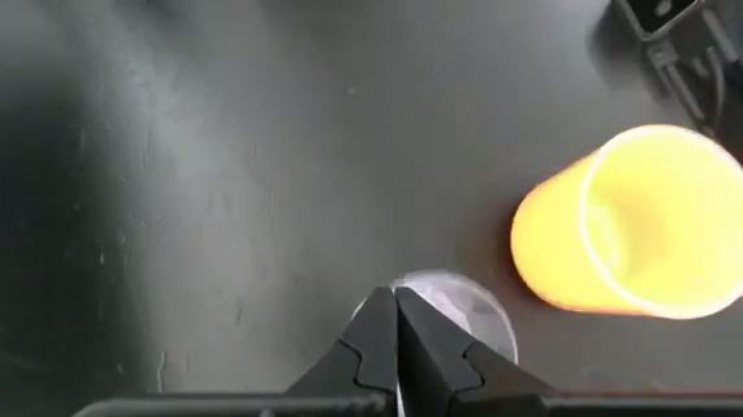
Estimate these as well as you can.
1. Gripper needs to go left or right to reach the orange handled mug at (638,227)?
Right
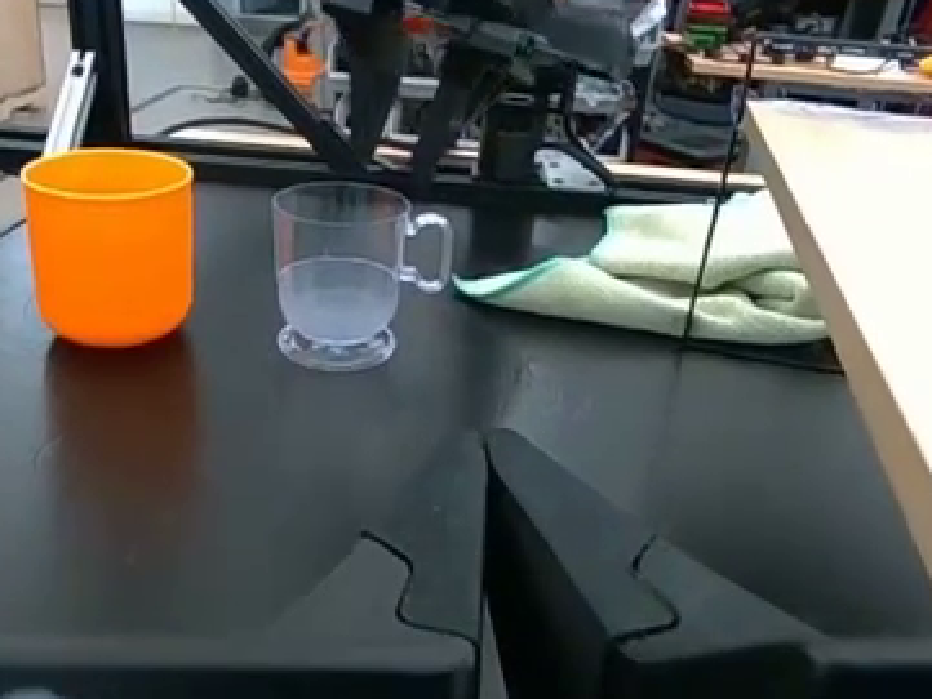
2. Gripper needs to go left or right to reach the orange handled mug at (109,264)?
Left
